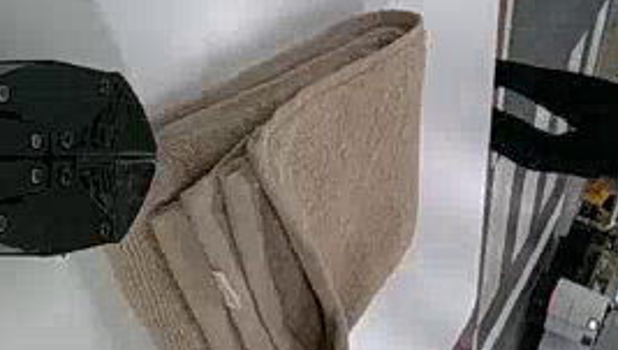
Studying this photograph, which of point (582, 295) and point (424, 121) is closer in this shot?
point (424, 121)

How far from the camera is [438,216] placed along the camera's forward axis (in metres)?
0.579

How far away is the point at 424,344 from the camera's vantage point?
69.4 centimetres

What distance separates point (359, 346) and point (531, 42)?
3.707 m

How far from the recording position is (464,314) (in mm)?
805

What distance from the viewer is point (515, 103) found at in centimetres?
380.6

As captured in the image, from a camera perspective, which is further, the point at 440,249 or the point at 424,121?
the point at 440,249

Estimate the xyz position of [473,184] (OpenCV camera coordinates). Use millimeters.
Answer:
(208, 12, 630)

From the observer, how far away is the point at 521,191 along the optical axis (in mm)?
4997

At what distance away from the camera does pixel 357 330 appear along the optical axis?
0.507 metres

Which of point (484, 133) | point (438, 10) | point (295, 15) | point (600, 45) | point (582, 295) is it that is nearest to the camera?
point (295, 15)

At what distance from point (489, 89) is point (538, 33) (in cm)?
370.6

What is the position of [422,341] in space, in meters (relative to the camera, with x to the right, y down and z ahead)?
(0.155, 0.227, 0.686)

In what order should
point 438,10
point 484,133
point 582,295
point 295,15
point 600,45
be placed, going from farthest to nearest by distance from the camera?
1. point 582,295
2. point 600,45
3. point 484,133
4. point 438,10
5. point 295,15

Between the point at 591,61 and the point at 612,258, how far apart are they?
15.227 ft

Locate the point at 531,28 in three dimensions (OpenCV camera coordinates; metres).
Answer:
(1.626, -1.068, 3.578)

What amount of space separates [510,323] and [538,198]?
2.112 metres

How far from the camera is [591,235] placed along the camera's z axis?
8901 millimetres

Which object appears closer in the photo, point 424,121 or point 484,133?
point 424,121

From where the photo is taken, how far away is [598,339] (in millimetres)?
7962

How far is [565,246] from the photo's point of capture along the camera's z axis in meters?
8.775

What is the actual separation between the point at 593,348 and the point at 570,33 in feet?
19.118

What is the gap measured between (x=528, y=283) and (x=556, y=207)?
1.176 metres
